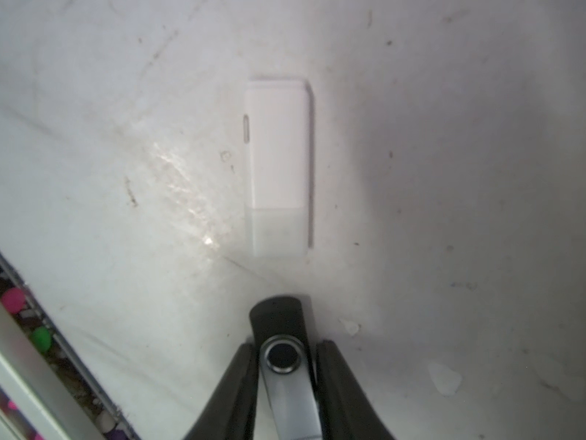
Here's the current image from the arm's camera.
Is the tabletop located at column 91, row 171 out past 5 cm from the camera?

Yes

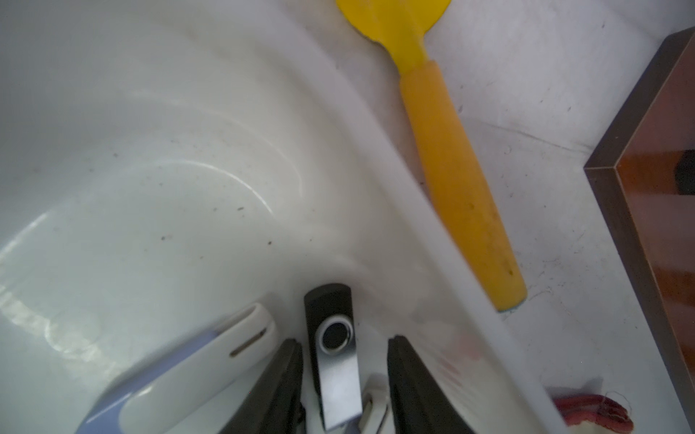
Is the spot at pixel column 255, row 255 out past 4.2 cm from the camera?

Yes

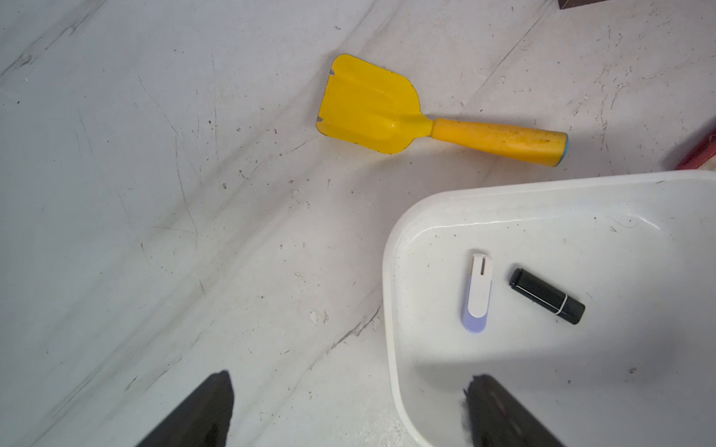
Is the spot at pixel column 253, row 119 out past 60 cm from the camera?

No

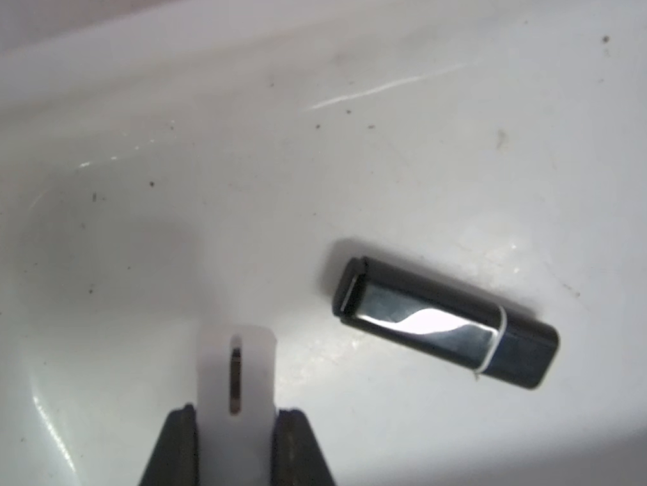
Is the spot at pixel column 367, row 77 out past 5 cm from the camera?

Yes

